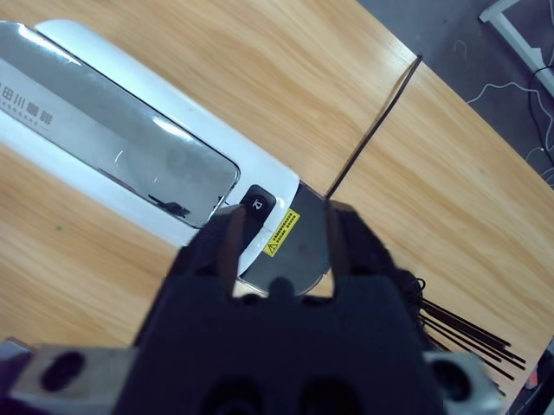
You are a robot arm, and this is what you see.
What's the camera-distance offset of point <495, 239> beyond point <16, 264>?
14.1 centimetres
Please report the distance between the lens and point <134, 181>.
15.7 centimetres
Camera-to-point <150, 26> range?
34.1 centimetres
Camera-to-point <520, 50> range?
127.3 centimetres
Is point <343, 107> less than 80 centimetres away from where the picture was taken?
yes
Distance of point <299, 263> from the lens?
23.3 centimetres
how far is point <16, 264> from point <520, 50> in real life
207.1 centimetres
